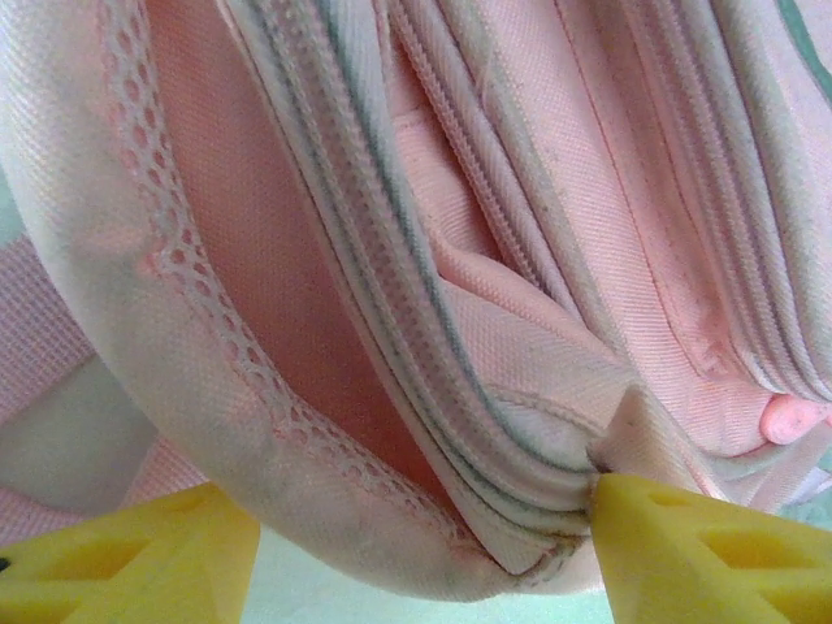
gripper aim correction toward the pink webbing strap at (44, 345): left 7 centimetres; up 3 centimetres
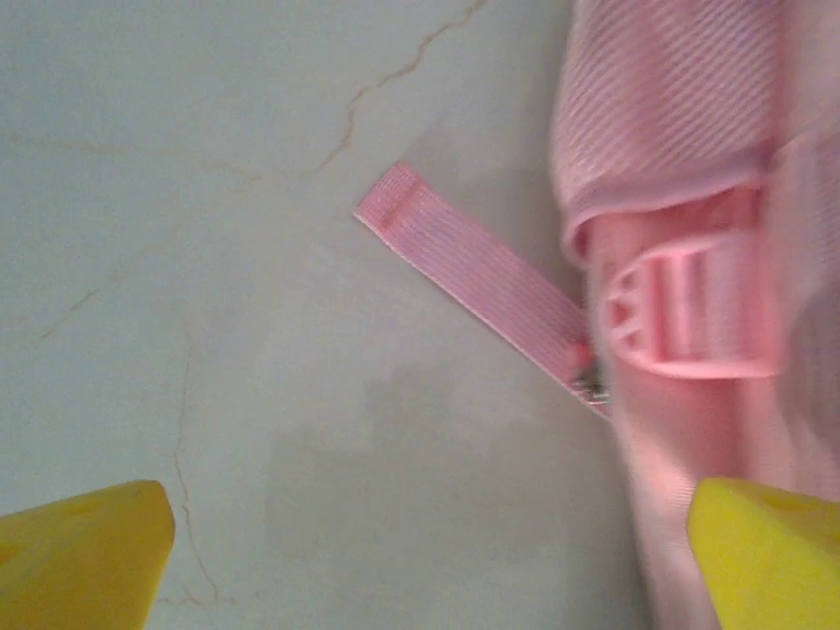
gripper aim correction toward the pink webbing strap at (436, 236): right 0 centimetres; up 2 centimetres
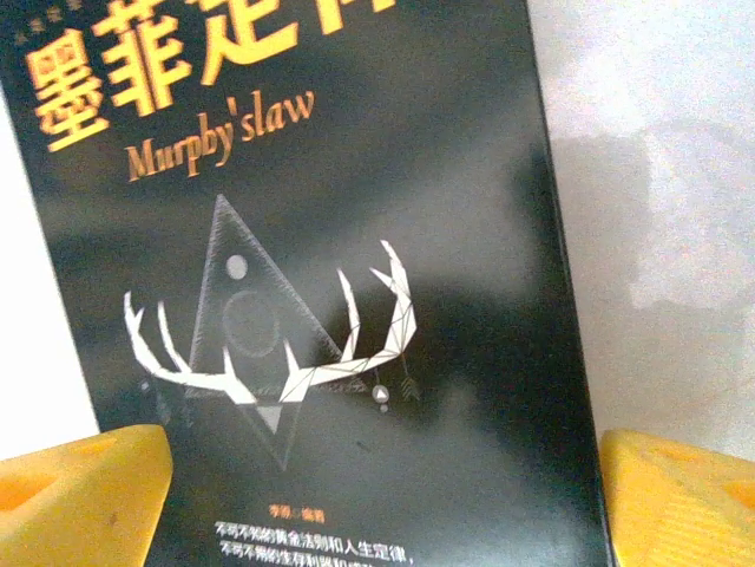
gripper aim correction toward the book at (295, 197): left 2 centimetres; up 4 centimetres
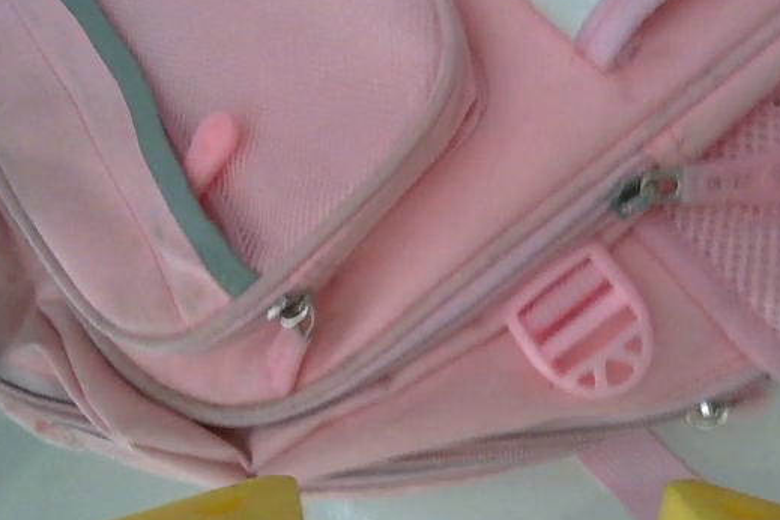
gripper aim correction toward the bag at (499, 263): right 1 centimetre; up 1 centimetre
